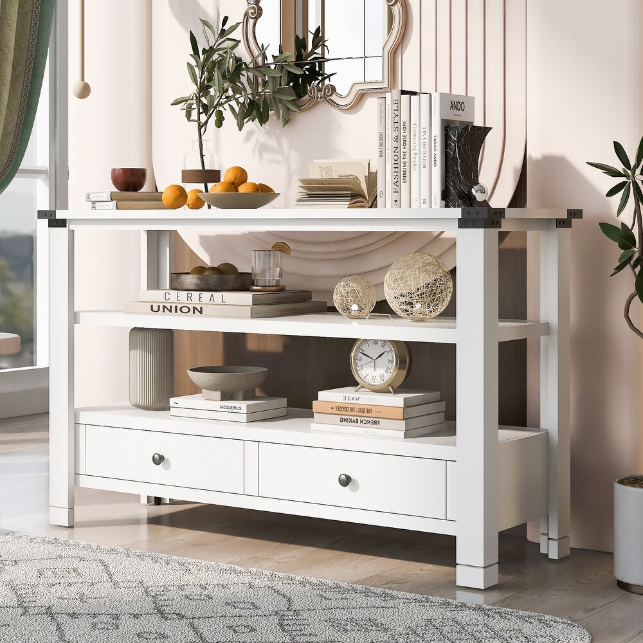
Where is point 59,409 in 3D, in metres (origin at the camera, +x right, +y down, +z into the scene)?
(-0.76, 0.26, 4.85)

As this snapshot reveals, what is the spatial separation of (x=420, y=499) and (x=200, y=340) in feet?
5.75

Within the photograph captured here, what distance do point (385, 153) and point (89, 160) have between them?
5.64 feet

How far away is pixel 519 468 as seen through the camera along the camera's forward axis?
4091 mm

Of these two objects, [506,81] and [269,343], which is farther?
[269,343]

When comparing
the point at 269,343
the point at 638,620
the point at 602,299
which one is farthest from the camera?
the point at 269,343

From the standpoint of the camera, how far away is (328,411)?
4323 mm

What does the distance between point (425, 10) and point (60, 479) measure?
5.57ft

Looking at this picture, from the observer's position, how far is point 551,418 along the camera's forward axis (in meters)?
4.28

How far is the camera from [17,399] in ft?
25.7

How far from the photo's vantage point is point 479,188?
4.02m

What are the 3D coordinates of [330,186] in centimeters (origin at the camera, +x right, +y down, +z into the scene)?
(2, -36, 444)

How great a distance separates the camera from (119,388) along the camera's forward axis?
5591 millimetres

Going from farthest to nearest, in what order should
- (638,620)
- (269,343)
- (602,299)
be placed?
(269,343), (602,299), (638,620)

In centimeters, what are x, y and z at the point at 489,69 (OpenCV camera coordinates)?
(46, -68, 452)

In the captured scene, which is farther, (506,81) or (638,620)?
(506,81)

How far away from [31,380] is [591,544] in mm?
4117

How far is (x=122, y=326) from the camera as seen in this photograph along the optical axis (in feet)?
17.3

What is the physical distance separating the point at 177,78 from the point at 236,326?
1.34 meters

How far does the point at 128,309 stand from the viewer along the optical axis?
4836 mm

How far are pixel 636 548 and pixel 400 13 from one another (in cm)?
174

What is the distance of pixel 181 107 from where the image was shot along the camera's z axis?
17.8 feet

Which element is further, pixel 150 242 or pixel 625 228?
pixel 150 242
